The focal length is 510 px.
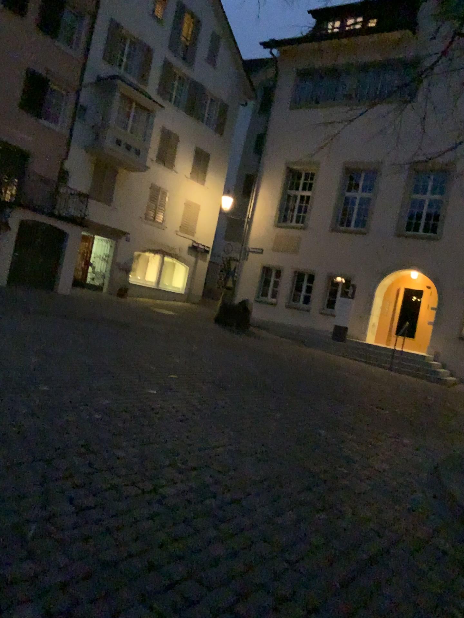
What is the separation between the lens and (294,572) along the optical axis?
8.11 ft

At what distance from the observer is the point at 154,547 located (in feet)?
7.95

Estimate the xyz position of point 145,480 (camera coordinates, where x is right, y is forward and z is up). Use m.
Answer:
(-0.54, 3.22, -1.12)

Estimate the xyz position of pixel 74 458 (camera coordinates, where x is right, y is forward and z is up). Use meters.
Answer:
(-1.01, 3.33, -1.01)

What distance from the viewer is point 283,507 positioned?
3.24m

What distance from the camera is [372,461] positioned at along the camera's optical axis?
4801 mm

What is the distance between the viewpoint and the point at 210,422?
4953 millimetres

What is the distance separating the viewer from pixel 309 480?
12.7 ft

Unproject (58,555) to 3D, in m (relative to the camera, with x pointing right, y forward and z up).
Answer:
(-0.74, 2.20, -1.09)

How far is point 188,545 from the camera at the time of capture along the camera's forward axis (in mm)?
2504

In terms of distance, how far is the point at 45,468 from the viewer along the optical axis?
3.09m

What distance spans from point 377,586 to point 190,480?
134 centimetres

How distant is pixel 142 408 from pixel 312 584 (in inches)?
111

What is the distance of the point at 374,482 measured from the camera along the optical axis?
4.15 meters
